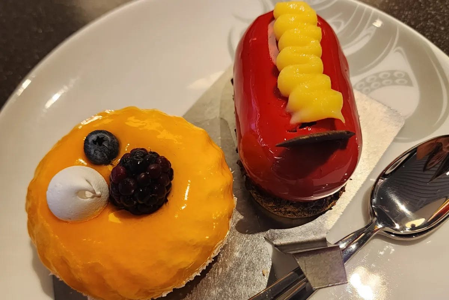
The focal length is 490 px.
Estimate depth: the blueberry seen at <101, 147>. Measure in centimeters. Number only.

19.0

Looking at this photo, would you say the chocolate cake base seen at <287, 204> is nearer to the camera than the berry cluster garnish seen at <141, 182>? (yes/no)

No

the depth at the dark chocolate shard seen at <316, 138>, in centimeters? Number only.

17.7

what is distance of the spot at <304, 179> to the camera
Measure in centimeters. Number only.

19.5

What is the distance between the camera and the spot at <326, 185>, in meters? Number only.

0.199

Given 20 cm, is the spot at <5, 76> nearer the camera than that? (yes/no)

No

